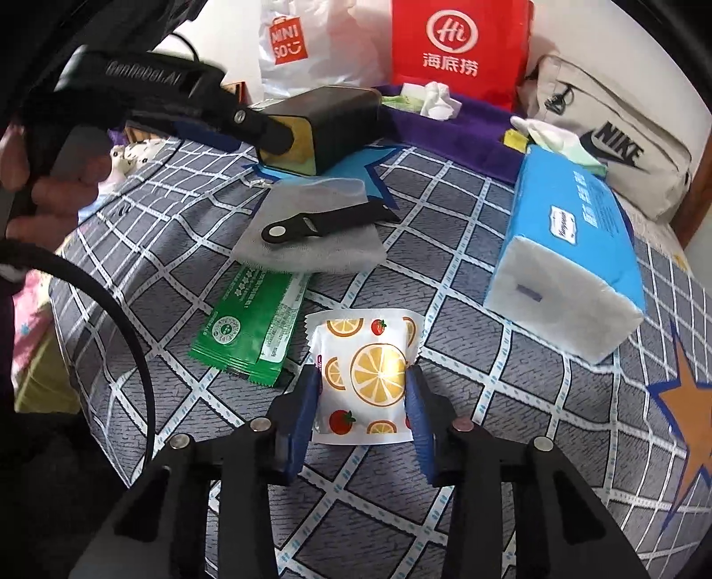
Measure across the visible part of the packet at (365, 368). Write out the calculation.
Physical size ≈ 6.2 cm
Opposite edges: (364, 309), (368, 444)
Apparent size = √((368 − 364)² + (444 − 309)²) = 135 px
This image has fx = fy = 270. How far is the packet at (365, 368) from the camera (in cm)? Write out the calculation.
Depth = focal length × physical size ÷ apparent size = 270 × 6.2 ÷ 135 = 12.4 cm
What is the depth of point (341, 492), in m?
0.095
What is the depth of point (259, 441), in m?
0.068
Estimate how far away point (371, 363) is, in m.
0.119
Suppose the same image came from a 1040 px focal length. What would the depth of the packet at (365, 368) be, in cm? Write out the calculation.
Depth = focal length × physical size ÷ apparent size = 1040 × 6.2 ÷ 135 = 47.8 cm
